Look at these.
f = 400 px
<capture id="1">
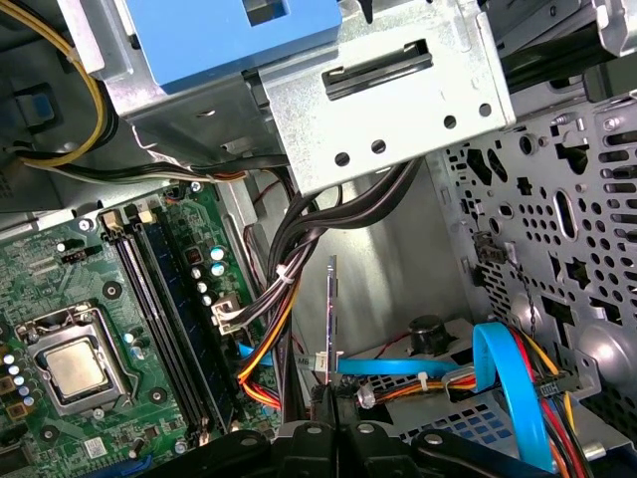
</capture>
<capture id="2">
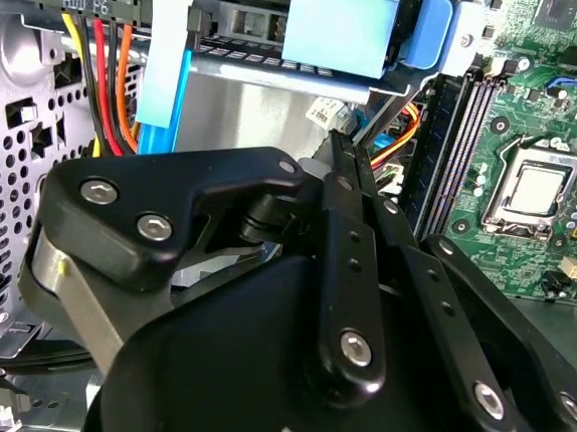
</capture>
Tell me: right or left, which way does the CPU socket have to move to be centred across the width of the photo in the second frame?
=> Left
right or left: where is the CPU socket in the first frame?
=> Left
